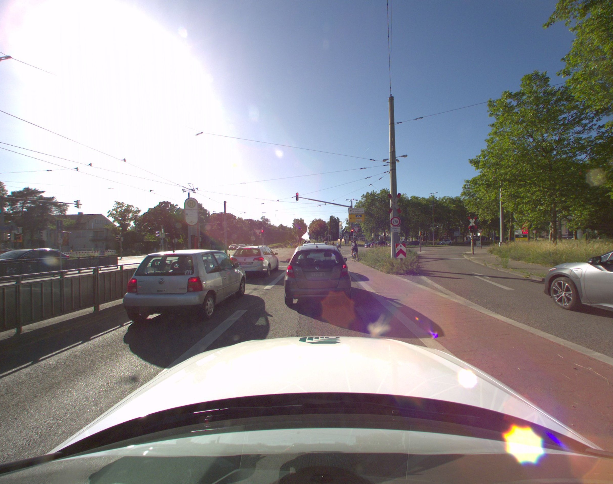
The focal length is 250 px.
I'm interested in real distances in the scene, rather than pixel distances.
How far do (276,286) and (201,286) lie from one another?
4018 mm

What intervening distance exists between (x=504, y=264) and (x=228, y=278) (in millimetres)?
14488

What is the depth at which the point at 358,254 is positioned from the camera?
20.8 m

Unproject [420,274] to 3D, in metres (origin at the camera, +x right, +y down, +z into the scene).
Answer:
(5.49, 1.55, 11.64)

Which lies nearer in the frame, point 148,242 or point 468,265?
point 468,265

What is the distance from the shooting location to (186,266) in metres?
5.13

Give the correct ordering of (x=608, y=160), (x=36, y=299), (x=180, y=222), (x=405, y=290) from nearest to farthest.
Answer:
(x=36, y=299) < (x=405, y=290) < (x=608, y=160) < (x=180, y=222)

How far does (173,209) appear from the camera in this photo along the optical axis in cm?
6894

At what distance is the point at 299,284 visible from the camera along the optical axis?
584 centimetres

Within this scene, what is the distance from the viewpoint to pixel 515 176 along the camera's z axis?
1887 centimetres

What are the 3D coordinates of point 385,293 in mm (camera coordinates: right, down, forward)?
(2426, 1536, 7388)

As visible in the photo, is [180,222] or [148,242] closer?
[180,222]

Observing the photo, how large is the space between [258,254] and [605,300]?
410 inches

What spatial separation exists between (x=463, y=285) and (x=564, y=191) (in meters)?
20.9

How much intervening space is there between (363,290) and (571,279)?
193 inches

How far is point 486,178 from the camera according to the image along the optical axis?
2097 cm

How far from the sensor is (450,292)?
24.1 feet

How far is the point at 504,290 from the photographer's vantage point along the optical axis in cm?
753

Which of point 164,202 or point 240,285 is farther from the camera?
point 164,202

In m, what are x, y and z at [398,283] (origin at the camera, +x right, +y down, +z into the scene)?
(3.54, 1.55, 9.30)

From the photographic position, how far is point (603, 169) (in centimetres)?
1901

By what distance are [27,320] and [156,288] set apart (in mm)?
2027

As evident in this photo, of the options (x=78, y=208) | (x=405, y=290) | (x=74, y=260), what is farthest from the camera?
(x=78, y=208)
